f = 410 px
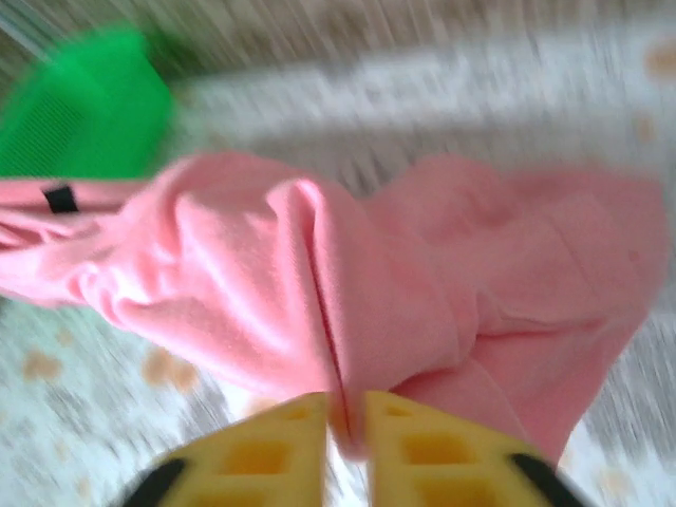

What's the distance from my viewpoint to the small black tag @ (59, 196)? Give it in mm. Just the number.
269
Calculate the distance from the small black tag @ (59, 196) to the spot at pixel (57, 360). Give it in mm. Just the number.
317
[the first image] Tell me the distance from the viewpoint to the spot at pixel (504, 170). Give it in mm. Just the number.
343
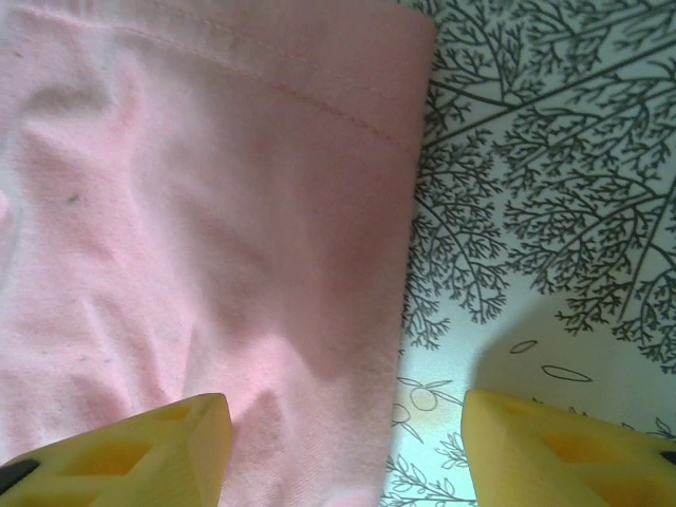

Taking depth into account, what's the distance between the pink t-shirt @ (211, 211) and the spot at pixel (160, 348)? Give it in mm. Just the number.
57
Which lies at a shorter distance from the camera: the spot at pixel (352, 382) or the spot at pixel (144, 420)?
spot at pixel (144, 420)
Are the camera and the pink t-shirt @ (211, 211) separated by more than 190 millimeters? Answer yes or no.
No
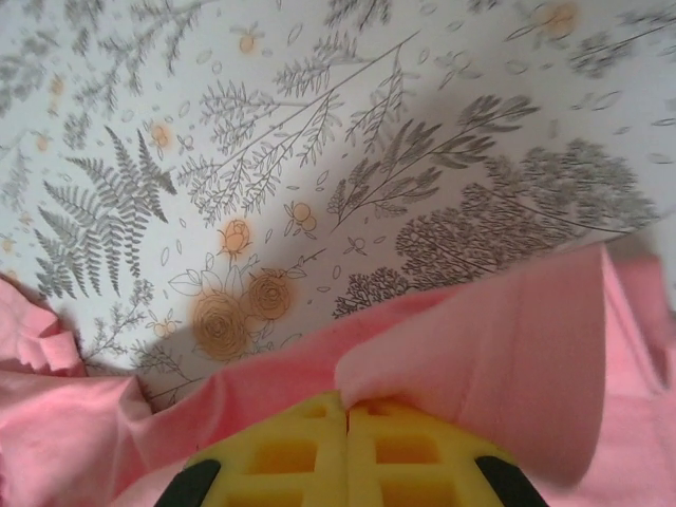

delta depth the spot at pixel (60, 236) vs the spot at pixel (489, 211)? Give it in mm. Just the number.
103
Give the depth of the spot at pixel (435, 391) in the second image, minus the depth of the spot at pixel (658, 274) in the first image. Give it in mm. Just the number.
-155
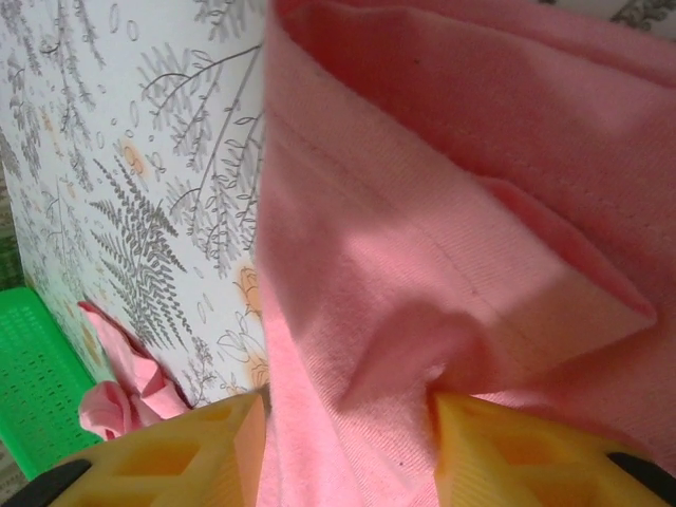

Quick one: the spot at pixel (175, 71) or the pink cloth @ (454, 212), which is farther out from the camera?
spot at pixel (175, 71)
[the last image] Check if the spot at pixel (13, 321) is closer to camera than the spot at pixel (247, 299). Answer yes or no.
No
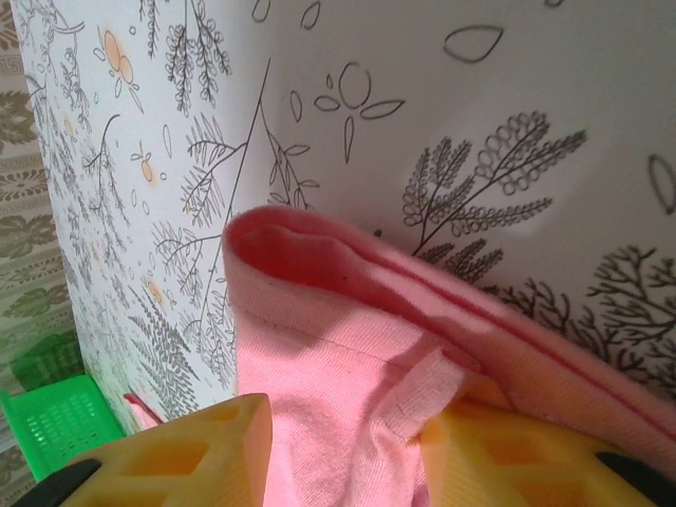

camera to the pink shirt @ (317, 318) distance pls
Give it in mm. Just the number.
90
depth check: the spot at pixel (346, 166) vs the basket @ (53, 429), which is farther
basket @ (53, 429)
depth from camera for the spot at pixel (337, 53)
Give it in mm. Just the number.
77
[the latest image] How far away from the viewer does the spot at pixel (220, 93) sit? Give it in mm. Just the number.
108
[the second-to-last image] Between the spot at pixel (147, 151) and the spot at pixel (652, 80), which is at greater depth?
spot at pixel (147, 151)
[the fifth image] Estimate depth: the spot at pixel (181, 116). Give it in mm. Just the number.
127
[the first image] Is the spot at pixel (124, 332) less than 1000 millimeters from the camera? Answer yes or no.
Yes
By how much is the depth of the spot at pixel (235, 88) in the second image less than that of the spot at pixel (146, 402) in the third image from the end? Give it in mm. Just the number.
182
